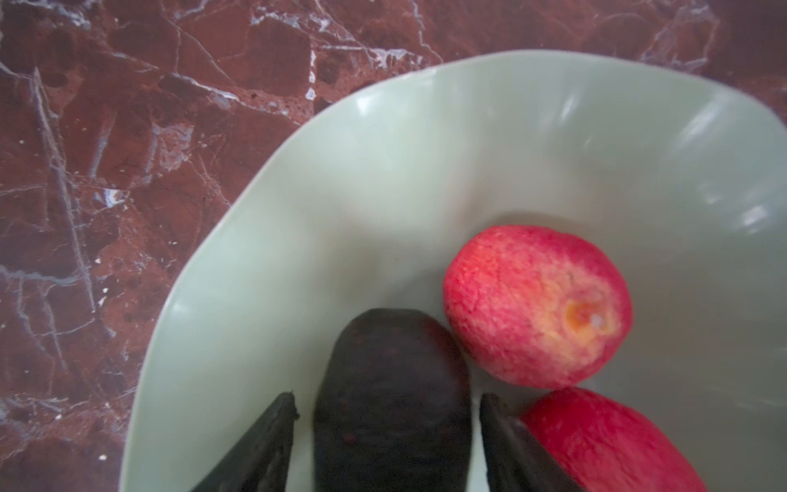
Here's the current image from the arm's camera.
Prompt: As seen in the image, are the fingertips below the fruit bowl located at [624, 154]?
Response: yep

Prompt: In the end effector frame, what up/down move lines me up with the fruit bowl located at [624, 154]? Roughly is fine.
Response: up: 72 mm

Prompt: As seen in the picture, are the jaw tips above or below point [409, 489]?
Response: above

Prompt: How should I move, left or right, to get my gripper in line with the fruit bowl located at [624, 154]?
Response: right

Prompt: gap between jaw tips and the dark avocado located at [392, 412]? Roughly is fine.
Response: 18 mm

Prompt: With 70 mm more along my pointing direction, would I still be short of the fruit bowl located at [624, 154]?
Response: nope

